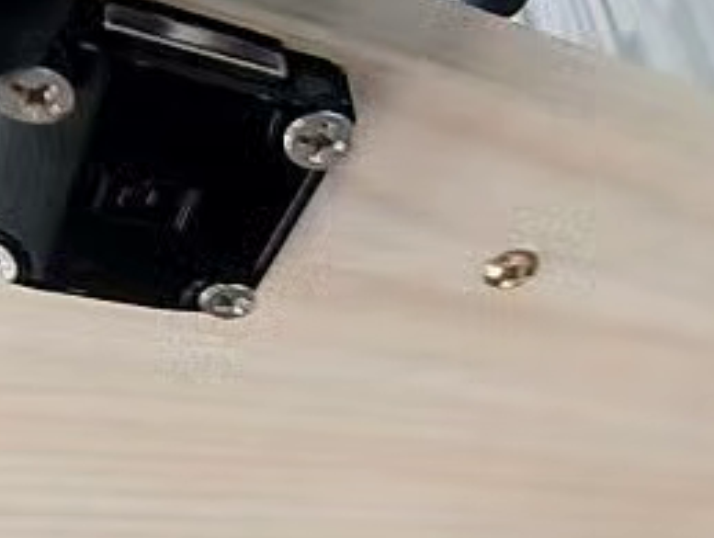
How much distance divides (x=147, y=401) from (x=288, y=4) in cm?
6.7

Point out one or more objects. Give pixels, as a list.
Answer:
- small black catch (164, 180)

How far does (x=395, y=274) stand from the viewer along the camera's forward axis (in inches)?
4.37

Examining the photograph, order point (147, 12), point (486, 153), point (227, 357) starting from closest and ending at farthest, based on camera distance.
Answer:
point (147, 12), point (486, 153), point (227, 357)

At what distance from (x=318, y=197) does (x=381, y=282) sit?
20mm

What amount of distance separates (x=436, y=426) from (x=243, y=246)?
0.211 ft

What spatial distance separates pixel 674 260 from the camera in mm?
120

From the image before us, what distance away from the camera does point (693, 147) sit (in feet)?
0.346

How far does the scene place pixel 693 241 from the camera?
0.117 metres

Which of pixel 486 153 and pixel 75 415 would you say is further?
pixel 75 415

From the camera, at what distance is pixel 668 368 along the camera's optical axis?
14.4 centimetres

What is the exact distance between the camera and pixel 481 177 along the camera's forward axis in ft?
0.328

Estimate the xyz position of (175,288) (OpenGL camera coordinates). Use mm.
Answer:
(-22, -2, -102)

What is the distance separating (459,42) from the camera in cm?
8.9

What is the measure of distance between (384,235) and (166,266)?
0.086ft

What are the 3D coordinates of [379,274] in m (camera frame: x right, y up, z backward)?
(0.003, -0.001, -0.110)

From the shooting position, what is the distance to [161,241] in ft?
0.314

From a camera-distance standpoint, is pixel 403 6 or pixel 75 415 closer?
pixel 403 6
